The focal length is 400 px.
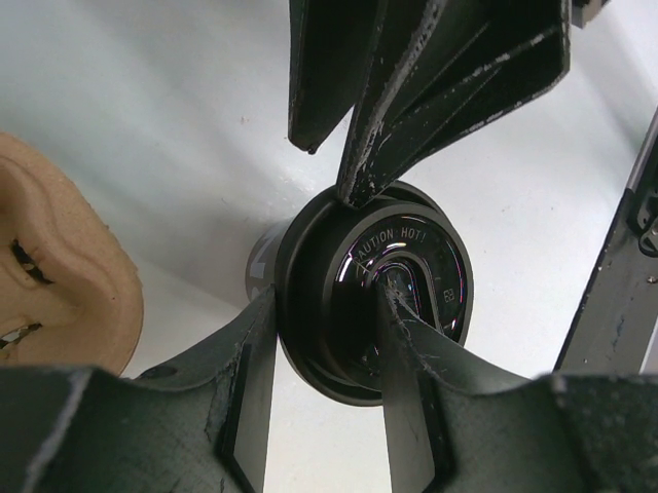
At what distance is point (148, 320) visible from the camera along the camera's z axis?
204mm

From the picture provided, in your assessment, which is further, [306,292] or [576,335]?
[576,335]

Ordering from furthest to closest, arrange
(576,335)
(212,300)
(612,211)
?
(612,211)
(576,335)
(212,300)

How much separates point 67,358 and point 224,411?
109 millimetres

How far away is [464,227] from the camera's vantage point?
306mm

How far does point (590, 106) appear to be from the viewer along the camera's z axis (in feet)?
1.26

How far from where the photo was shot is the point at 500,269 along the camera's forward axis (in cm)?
32.6

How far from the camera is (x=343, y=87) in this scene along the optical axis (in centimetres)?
15.1

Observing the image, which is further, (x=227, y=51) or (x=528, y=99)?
(x=227, y=51)

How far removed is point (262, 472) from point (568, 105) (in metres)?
0.40

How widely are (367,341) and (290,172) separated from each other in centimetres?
13.0

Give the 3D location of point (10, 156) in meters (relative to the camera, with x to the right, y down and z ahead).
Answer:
(-0.102, -0.030, 0.126)

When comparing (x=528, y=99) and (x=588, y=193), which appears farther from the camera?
(x=588, y=193)

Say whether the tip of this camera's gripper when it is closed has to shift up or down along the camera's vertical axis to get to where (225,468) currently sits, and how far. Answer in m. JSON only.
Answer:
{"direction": "down", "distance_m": 0.021}

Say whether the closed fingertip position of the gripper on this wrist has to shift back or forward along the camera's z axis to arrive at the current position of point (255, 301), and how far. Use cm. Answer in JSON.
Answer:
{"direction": "back", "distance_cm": 2.2}

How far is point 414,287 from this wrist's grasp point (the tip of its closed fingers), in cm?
3.4

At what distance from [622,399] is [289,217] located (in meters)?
0.21

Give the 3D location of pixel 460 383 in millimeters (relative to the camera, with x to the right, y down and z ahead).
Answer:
(21, 22, 64)

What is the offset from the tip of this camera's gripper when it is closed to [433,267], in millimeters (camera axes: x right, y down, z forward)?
(41, -11, 8)

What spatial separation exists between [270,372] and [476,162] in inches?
10.04

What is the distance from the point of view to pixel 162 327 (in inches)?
8.15

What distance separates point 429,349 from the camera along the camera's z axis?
0.09 m

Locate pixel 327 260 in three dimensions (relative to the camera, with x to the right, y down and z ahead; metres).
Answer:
(-0.002, 0.004, 0.135)

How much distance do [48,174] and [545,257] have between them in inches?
14.17

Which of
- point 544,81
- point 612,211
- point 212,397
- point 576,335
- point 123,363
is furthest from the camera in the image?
point 612,211

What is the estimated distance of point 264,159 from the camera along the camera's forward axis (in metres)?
0.23

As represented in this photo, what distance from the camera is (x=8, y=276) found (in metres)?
0.16
